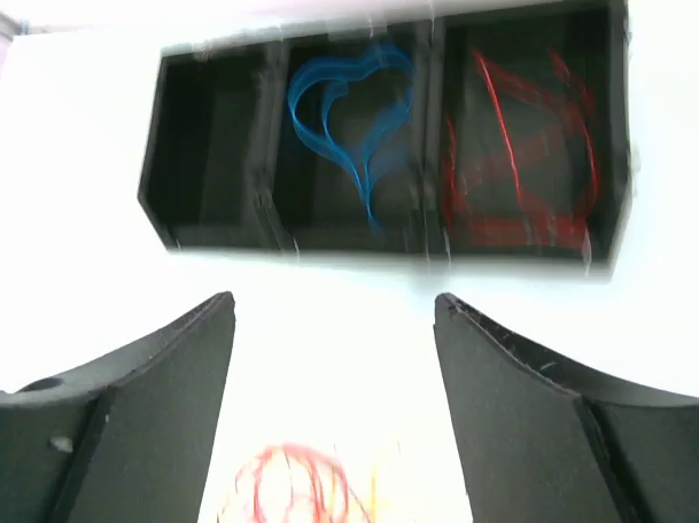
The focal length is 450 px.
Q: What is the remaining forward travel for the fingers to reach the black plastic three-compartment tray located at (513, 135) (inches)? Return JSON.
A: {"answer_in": 8.4}
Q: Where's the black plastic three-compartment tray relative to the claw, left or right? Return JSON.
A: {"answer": "right"}
